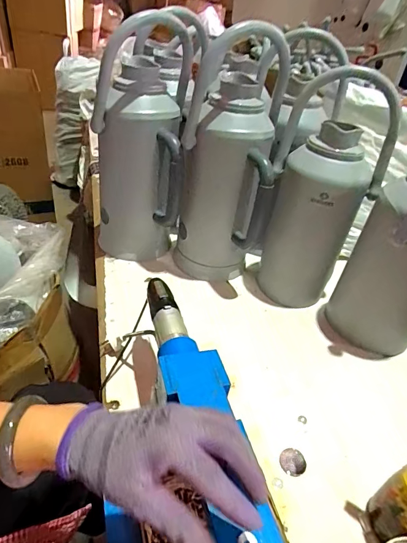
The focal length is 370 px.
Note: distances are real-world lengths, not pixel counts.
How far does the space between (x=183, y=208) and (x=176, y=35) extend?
0.378 m

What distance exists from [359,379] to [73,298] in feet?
3.515

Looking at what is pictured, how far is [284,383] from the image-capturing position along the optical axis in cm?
62.5

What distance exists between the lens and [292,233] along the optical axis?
0.696 metres

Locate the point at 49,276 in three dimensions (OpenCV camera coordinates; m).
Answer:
(-0.375, 0.011, 0.903)

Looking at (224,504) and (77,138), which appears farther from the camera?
(77,138)

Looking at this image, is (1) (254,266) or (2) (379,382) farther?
(1) (254,266)

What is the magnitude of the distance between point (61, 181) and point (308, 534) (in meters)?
2.464

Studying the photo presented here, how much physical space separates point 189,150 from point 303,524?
1.942 ft

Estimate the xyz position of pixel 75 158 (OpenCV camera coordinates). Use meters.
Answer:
(-0.799, -0.703, 2.309)

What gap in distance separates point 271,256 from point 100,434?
540 mm

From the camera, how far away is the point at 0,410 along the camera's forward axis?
12.43 inches

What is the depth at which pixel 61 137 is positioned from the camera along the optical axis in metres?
2.203

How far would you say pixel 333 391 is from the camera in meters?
0.623

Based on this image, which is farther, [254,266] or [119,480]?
[254,266]

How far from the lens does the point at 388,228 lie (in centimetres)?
59.5

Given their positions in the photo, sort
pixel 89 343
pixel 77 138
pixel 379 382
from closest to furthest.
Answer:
pixel 379 382, pixel 89 343, pixel 77 138

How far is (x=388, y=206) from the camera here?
1.932 ft

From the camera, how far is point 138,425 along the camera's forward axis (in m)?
0.274

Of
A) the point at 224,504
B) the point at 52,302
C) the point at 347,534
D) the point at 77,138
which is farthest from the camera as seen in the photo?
the point at 77,138

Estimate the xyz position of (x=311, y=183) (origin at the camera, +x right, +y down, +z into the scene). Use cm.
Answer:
(18.5, -15.0, 63.3)

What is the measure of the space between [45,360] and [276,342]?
50.6cm

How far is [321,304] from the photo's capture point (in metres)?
0.802
